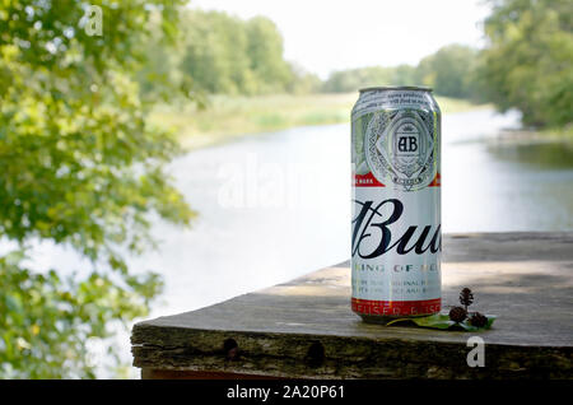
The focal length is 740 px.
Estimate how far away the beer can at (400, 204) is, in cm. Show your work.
Edges: (396, 87), (394, 318)
Real size ~ 19.8 cm
Size in the image = sqrt((396 - 394)**2 + (318 - 87)**2) = 231 px
Distance from the camera = focal length * real size / size in the image = 740 * 19.8 / 231 = 63.4 cm
